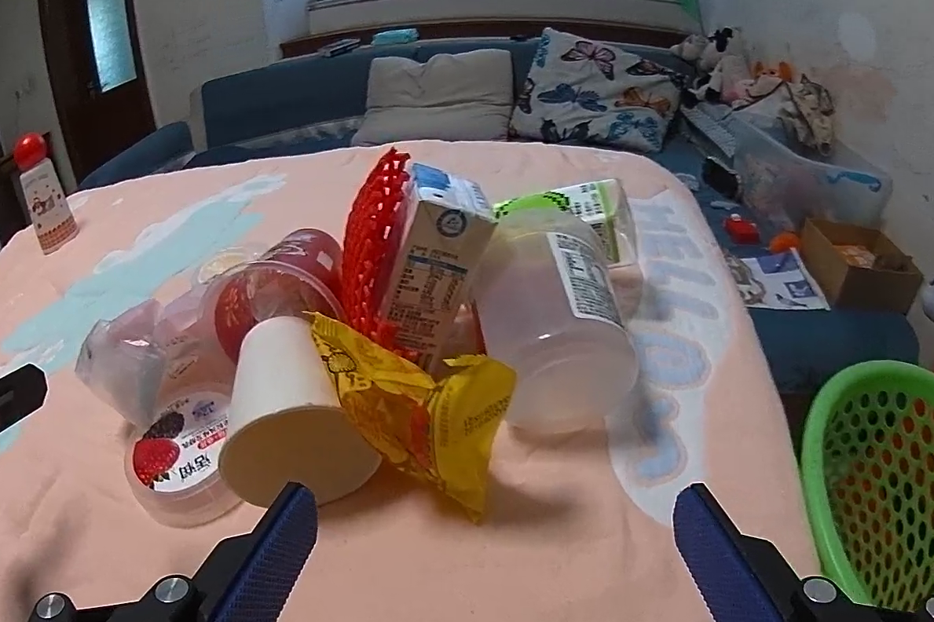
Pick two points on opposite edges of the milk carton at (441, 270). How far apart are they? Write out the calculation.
Physical size ≈ 3.9 cm
Opposite edges: (394, 260), (470, 277)
Apparent size = √((470 − 394)² + (277 − 260)²) = 78 px
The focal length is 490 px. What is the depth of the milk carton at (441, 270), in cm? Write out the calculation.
Distance from the camera = focal length × physical size / apparent size = 490 × 3.9 / 78 = 24.5 cm
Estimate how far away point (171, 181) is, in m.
0.634
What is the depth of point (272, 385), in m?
0.193
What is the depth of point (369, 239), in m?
0.232
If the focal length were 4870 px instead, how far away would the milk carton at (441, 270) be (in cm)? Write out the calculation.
Distance from the camera = focal length × physical size / apparent size = 4870 × 3.9 / 78 = 243.5 cm
